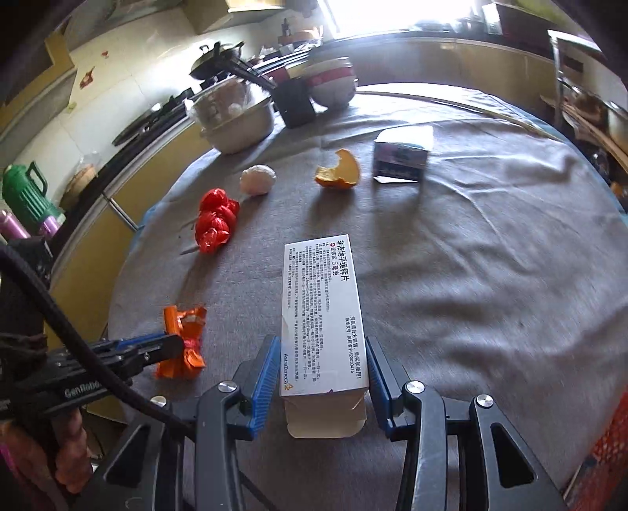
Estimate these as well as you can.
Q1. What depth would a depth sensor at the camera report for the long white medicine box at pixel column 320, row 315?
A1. Maybe 12.8 cm.

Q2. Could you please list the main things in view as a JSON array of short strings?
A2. ["white box with printed text", "crumpled red item", "crumpled orange item", "white ball-like item", "piece of orange peel", "small dark and white box", "bowls", "pan", "green jug", "cloth-covered table", "gripper jaws", "hand"]

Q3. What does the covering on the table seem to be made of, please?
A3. Fabric

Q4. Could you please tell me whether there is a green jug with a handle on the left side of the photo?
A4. Yes, there is.

